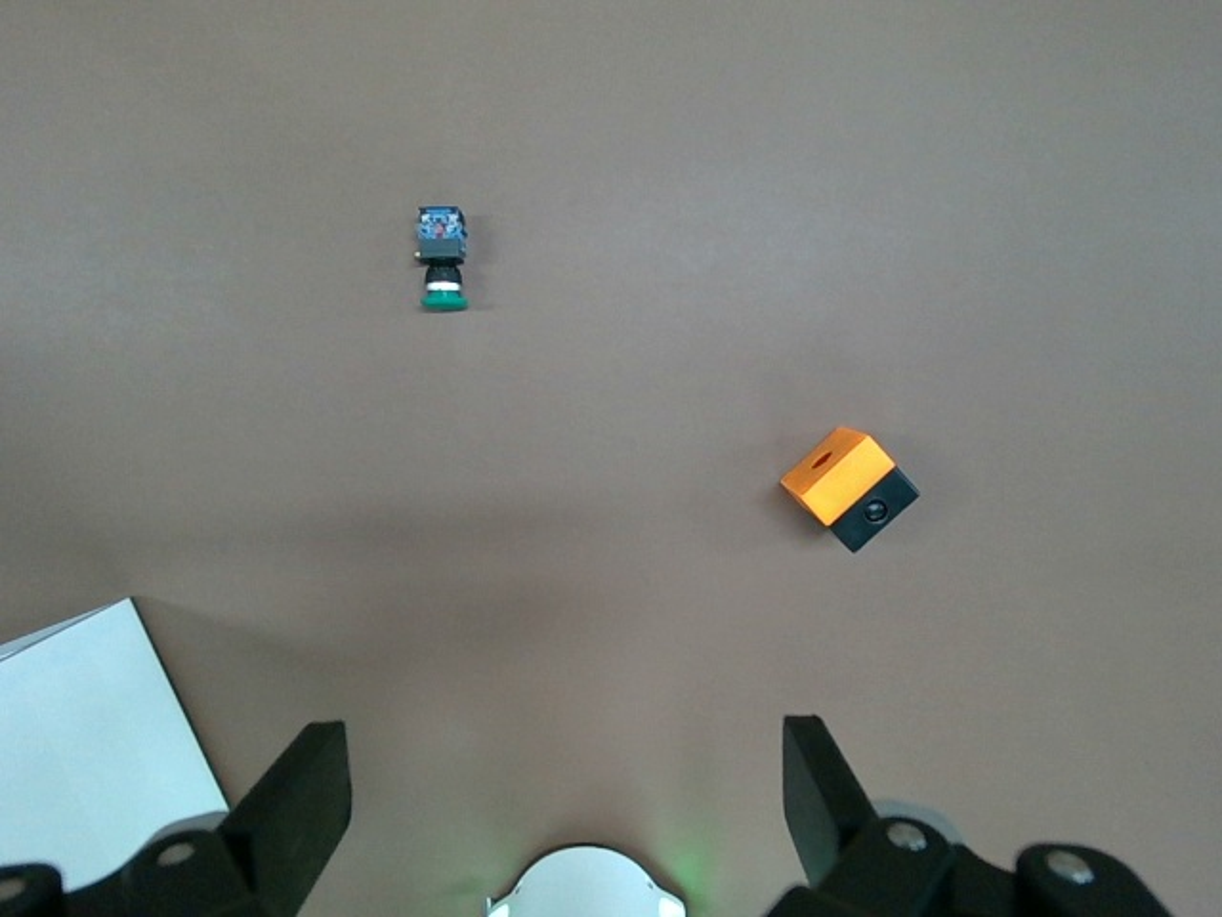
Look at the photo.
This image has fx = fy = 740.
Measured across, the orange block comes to 71 millimetres.
